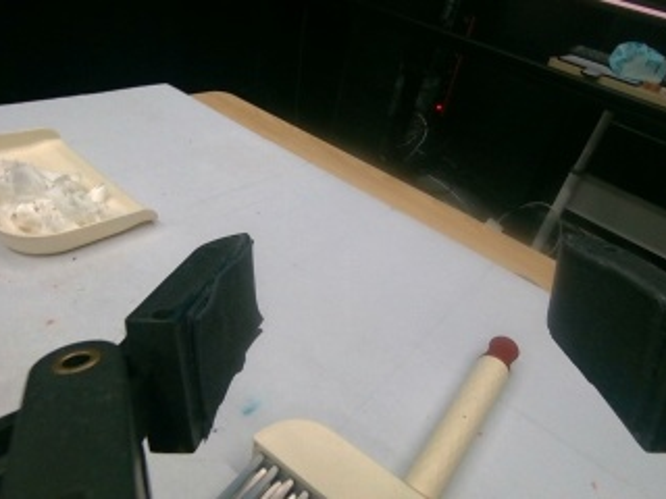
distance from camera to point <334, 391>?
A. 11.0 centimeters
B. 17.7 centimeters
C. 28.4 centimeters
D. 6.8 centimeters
C. 28.4 centimeters

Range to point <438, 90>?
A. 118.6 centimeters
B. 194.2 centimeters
B. 194.2 centimeters

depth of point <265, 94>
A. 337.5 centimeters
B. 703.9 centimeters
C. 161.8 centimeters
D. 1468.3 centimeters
C. 161.8 centimeters

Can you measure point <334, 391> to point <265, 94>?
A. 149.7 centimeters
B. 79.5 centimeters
A. 149.7 centimeters

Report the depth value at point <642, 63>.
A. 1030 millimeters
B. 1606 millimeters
A. 1030 millimeters

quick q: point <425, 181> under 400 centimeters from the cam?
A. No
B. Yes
B. Yes

